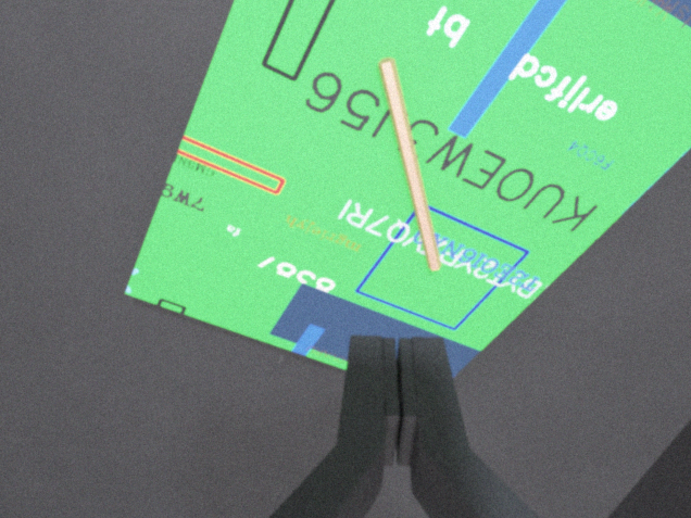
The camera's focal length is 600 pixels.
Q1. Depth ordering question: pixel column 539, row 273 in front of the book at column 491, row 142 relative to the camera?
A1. Nope.

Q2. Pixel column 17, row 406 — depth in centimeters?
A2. Its depth is about 29 centimeters.

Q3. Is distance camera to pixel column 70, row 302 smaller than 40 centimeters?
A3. Yep.

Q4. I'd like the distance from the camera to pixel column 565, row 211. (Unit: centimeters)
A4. Depth: 19 centimeters.

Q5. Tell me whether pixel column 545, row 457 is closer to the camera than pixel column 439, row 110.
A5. Nope.

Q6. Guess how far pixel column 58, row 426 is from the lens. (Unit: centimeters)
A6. I'd say 30 centimeters.

